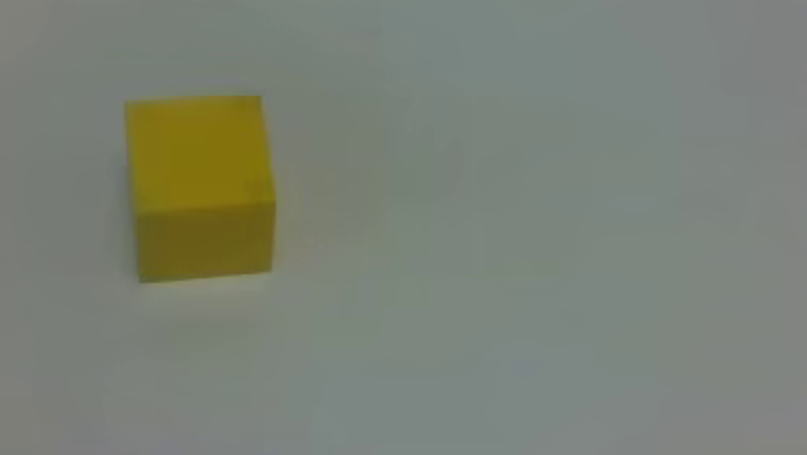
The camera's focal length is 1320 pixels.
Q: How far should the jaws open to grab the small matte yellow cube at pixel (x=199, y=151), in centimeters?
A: Looks like 3.8 centimeters.
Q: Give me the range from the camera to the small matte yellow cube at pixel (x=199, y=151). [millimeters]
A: The depth is 368 millimeters.
